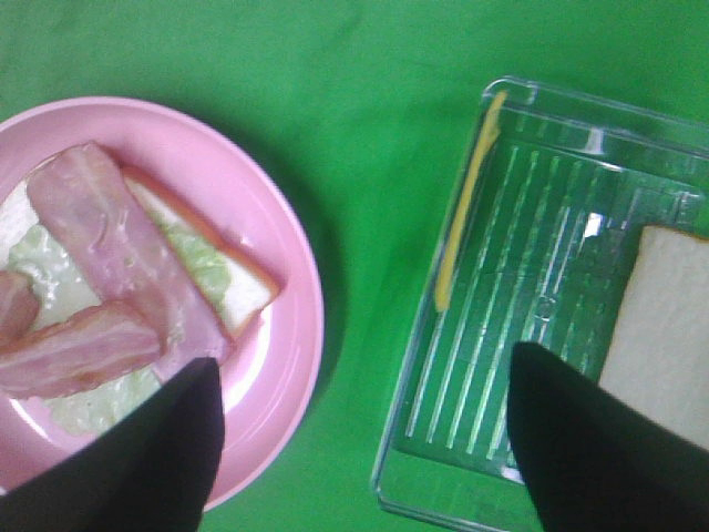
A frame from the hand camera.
Question: Sliding the bacon strip located at (106, 340) away from the white bread slice located at (656, 370)? Push it left or right, as the camera sees it?
Answer: Left.

Question: In the camera image, which one lacks the other on its left side: the white bread slice located at (656, 370) or the bacon strip located at (106, 340)?
Answer: The bacon strip.

